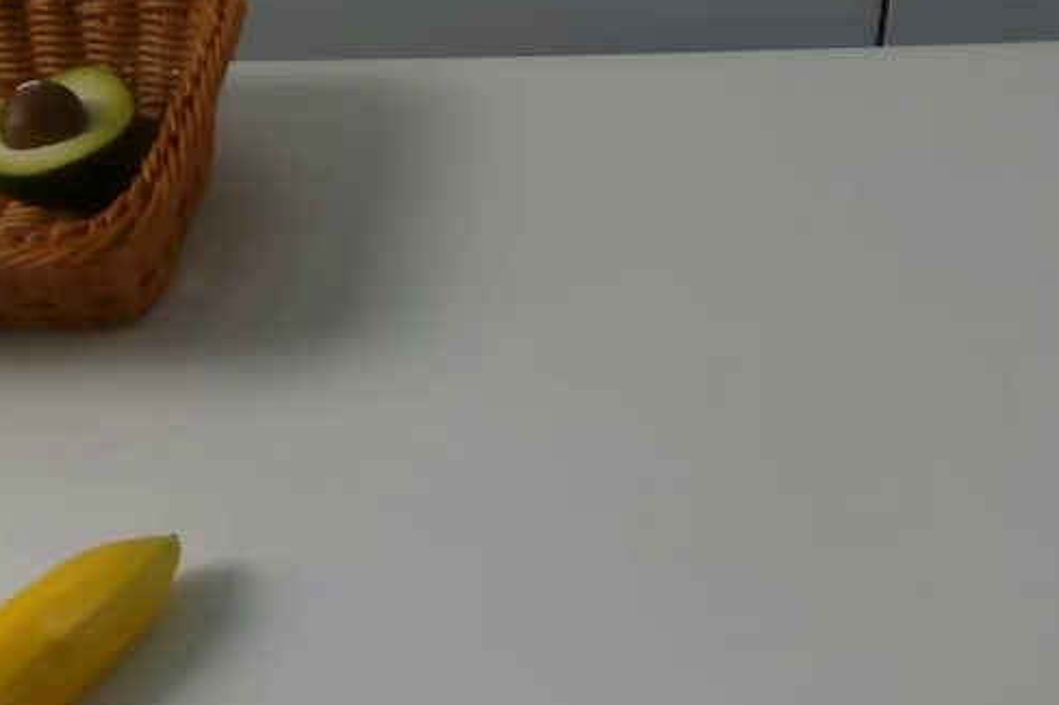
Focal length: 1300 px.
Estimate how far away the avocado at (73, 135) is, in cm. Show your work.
Physical size ~ 6.9 cm
Edges: (5, 193), (128, 90)
Size in pixels = sqrt((128 - 5)**2 + (193 - 90)**2) = 160 px
Depth = focal length * physical size / size in pixels = 1300 * 6.9 / 160 = 56.1 cm
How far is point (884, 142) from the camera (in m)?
0.60
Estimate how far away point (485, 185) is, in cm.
59.0
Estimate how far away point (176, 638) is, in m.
0.43
